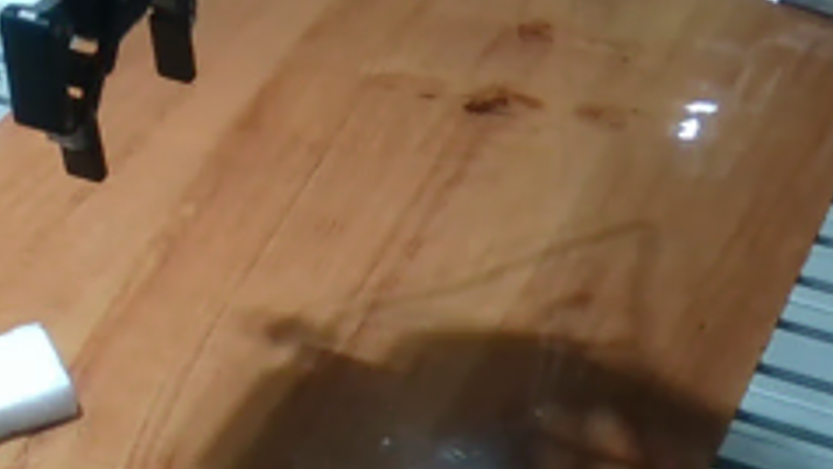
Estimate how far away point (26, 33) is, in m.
0.726
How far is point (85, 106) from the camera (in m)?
0.768
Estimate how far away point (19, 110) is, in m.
0.757
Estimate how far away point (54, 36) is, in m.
0.726
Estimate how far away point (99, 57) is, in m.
0.760
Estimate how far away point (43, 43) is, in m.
0.724
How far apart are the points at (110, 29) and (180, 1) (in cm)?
6.4
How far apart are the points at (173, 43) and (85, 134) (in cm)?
9.1
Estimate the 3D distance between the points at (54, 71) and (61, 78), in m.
0.007
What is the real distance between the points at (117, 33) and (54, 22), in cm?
4.7
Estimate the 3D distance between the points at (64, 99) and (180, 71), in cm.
12.1
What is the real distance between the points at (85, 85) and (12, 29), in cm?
4.9
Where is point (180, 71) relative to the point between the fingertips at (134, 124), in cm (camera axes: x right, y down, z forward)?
2.2, -3.2, 1.9
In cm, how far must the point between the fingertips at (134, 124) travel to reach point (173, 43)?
4.8
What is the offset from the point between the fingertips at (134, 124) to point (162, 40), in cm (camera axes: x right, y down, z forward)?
1.4, -4.6, 0.9
